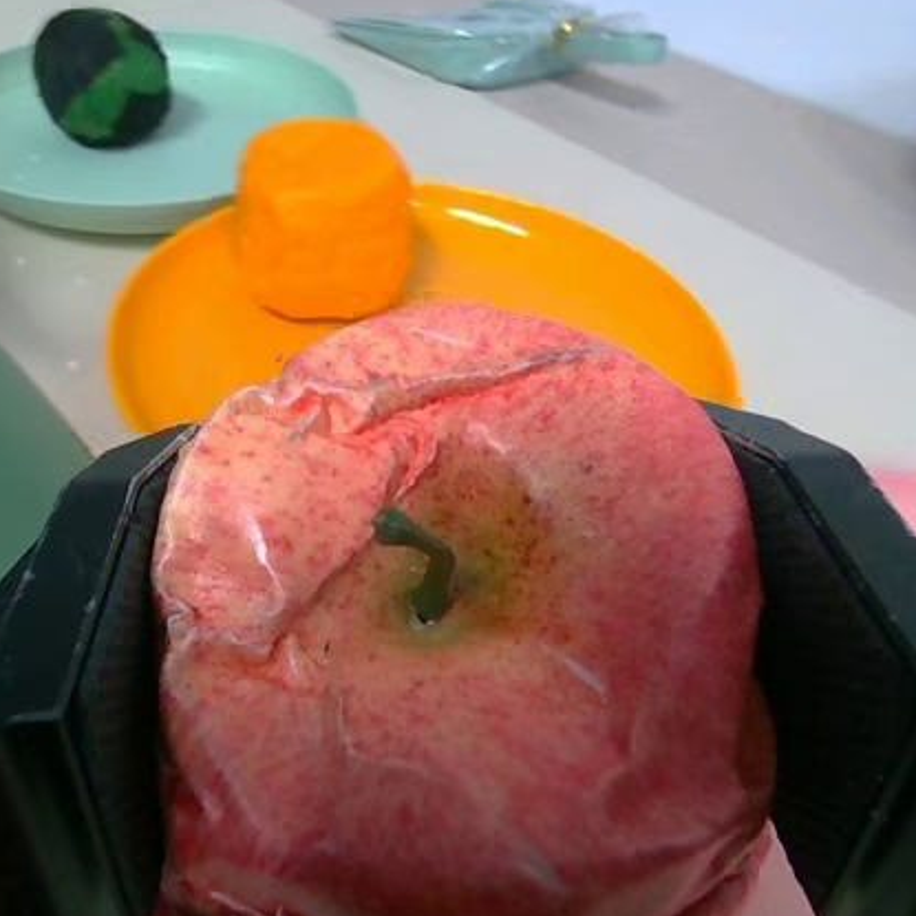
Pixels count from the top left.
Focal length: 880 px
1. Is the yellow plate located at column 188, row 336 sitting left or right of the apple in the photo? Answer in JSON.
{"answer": "left"}
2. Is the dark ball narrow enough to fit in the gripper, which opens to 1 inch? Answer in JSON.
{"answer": false}
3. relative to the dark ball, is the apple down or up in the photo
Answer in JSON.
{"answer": "down"}
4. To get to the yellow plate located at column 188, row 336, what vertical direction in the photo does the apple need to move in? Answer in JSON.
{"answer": "up"}
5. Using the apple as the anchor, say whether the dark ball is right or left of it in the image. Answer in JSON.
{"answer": "left"}
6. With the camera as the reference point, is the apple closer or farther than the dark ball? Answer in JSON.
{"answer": "closer"}
